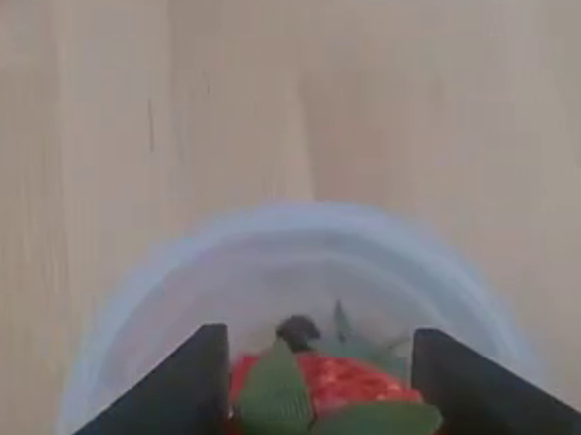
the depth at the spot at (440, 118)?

roughly 9.5 in

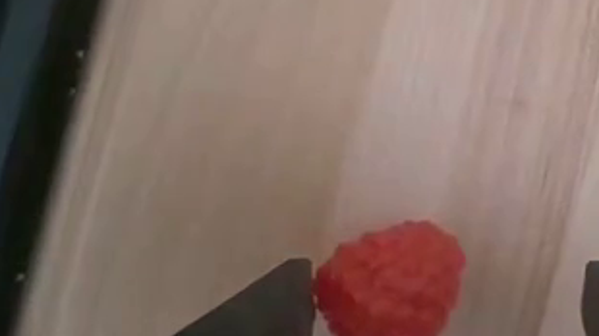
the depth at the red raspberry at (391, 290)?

roughly 4.2 in

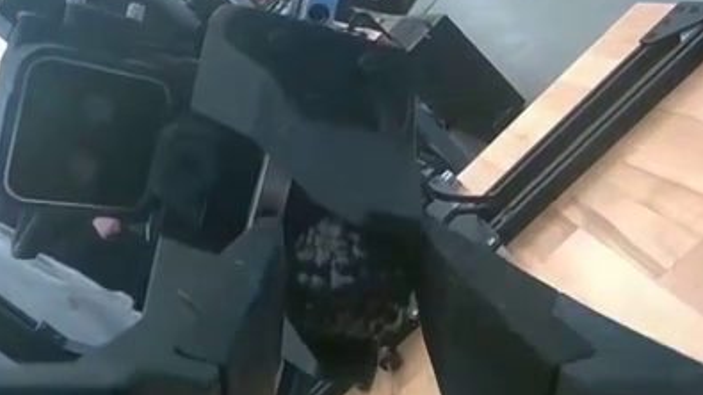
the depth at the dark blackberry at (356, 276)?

roughly 4.0 in

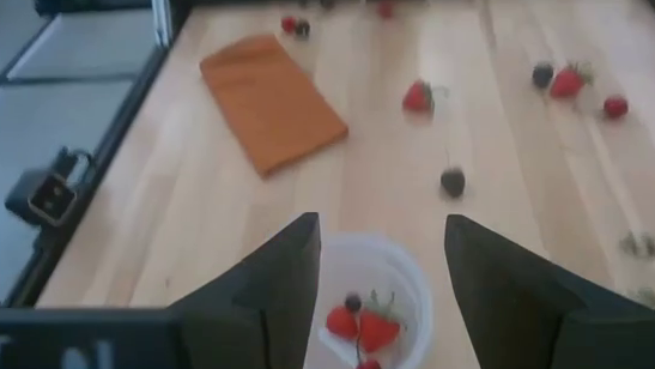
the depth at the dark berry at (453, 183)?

roughly 14.9 in

